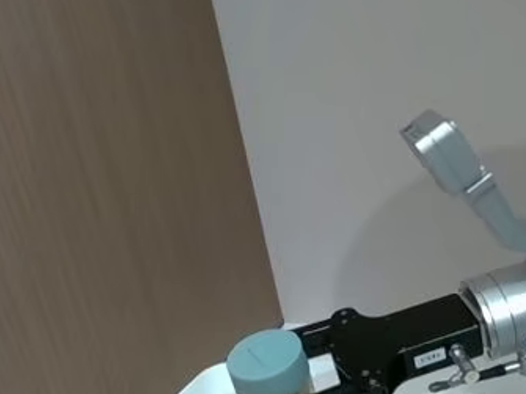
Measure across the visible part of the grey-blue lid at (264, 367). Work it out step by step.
Physical size ≈ 4.7 cm
Edge pixels: (231, 379), (303, 353)
Size in the image = sqrt((303 - 231)^2 + (379 - 353)^2) = 77 px
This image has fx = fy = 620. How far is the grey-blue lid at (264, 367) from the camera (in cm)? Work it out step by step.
Depth = focal length * physical size / size in the image = 620 * 4.7 / 77 = 37.8 cm
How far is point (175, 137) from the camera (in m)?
0.793
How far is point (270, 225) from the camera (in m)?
0.963
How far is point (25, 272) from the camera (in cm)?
58.5
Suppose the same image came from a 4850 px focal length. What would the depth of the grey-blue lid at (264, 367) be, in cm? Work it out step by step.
Depth = focal length * physical size / size in the image = 4850 * 4.7 / 77 = 296.0 cm
